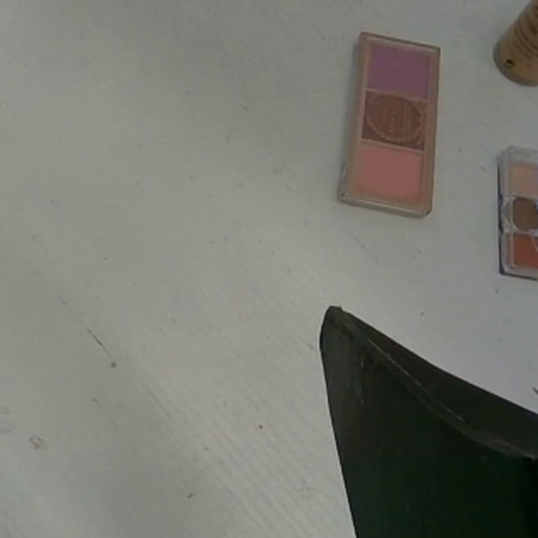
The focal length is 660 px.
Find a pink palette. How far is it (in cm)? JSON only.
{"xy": [387, 175], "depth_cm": 34.1}
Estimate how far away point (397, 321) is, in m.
0.32
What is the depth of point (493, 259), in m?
0.34
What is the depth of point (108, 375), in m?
0.30
